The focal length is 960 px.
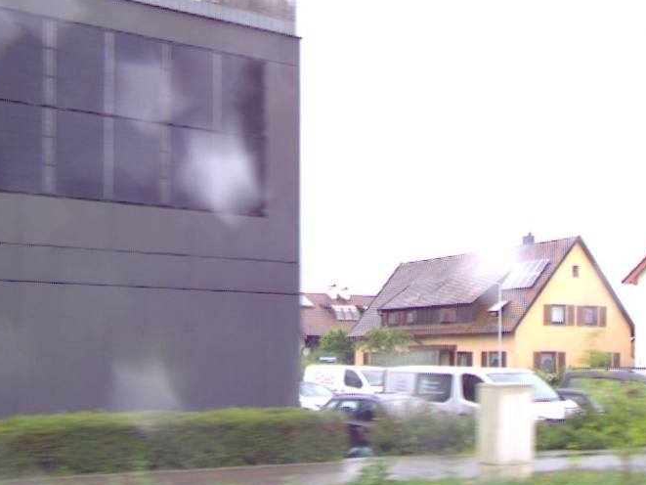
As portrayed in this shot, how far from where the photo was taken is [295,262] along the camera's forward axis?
50.8ft

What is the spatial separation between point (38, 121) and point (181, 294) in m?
3.08

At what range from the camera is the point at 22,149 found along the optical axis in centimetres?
1286

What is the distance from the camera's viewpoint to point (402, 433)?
15349 mm

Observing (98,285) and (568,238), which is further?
(568,238)

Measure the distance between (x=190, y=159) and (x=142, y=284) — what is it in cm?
192

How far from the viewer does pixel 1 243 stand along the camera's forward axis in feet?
41.0

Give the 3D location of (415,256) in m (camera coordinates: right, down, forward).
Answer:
(6.55, 1.03, 69.66)

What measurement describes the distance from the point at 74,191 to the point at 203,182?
199cm

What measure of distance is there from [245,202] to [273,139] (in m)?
1.16

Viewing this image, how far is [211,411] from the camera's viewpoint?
12.8m

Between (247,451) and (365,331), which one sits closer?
(247,451)

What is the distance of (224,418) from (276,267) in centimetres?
299

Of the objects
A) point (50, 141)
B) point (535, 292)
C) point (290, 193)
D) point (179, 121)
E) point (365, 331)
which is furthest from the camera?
point (365, 331)

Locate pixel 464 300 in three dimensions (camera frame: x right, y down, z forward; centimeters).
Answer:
(836, 339, 5821)

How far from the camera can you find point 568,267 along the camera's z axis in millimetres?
56590

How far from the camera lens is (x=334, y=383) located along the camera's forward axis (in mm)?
32700

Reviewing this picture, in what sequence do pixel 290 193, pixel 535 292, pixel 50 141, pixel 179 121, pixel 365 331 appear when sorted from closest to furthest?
pixel 50 141
pixel 179 121
pixel 290 193
pixel 535 292
pixel 365 331

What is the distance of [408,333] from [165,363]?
50290mm

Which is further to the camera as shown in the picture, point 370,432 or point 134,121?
point 370,432

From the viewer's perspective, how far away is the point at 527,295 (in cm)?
5486

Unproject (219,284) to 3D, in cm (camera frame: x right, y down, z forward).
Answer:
(-157, 61, 1437)

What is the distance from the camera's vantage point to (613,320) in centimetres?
5796
